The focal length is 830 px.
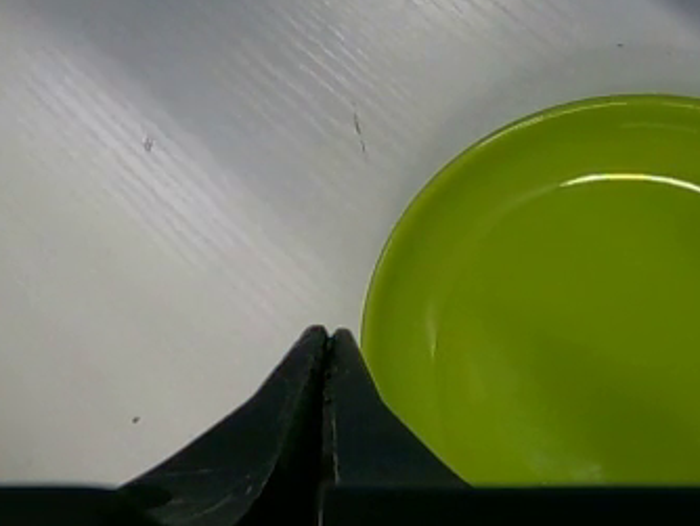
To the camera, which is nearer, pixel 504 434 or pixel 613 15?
pixel 613 15

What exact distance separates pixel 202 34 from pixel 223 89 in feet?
0.059

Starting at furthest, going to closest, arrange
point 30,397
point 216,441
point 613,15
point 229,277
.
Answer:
1. point 30,397
2. point 229,277
3. point 613,15
4. point 216,441

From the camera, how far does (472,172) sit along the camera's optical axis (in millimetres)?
226

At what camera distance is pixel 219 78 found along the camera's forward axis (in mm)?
257

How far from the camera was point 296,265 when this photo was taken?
26.3 cm

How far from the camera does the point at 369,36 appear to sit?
241 mm

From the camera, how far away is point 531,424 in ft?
0.818

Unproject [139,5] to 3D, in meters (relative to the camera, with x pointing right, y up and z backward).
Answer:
(-0.067, 0.082, -0.260)

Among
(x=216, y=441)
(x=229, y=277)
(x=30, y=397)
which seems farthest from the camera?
(x=30, y=397)

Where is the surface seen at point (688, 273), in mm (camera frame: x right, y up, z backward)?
(93, -3, -225)

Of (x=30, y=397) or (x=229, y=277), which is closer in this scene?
(x=229, y=277)

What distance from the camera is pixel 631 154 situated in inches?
8.63

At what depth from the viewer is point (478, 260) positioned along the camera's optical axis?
24.0 centimetres

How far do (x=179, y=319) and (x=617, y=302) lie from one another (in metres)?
0.142

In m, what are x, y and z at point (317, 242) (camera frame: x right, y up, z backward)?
(-0.010, 0.007, -0.259)

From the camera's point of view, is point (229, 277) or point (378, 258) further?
point (229, 277)

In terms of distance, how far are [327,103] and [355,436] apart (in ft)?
0.552

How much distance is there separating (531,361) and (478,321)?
0.019 m

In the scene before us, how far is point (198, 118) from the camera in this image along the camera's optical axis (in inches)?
10.32

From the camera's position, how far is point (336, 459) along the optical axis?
8.8 centimetres

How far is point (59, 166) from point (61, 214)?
0.017 meters

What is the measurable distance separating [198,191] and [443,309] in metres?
0.088
